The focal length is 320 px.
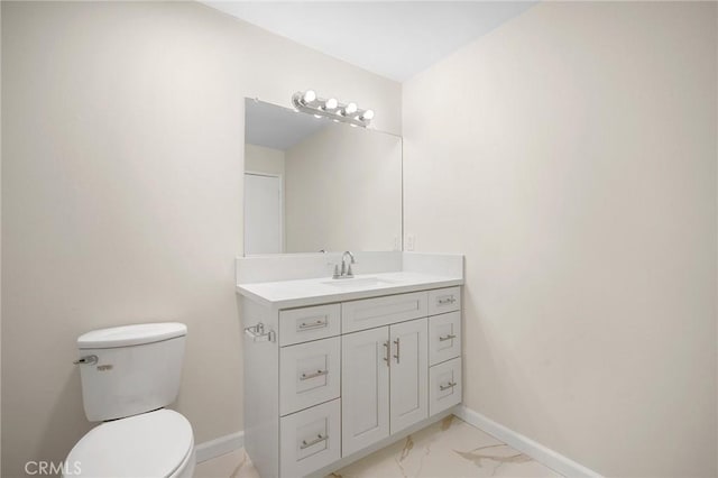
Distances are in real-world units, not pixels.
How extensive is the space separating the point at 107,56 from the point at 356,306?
159cm

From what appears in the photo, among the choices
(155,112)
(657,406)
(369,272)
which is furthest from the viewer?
(369,272)

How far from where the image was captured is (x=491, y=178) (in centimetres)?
183

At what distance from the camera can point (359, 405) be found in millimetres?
1524

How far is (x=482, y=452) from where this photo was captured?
66.2 inches

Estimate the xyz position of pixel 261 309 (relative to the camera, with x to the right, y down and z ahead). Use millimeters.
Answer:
(-451, 326, 1487)

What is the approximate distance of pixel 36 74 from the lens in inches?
50.9

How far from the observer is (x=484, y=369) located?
1885 mm

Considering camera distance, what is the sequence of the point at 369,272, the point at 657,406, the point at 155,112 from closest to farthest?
the point at 657,406
the point at 155,112
the point at 369,272

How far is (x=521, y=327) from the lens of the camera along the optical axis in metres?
1.71

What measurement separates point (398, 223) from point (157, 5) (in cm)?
184

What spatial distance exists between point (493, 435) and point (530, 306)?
0.79 meters

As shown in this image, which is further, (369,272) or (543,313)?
(369,272)

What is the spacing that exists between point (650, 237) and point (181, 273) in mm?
2066

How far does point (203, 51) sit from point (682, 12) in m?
2.07

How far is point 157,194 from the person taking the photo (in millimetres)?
1525

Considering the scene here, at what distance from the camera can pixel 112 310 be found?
1431mm

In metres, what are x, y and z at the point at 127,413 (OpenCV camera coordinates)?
(-0.94, 0.71, 1.30)

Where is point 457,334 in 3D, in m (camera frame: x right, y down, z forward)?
(0.60, 0.59, 1.97)

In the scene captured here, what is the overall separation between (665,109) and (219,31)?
81.4 inches

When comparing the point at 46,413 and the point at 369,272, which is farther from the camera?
the point at 369,272

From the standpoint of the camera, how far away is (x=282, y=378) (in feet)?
4.32

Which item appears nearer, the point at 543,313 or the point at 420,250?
the point at 543,313
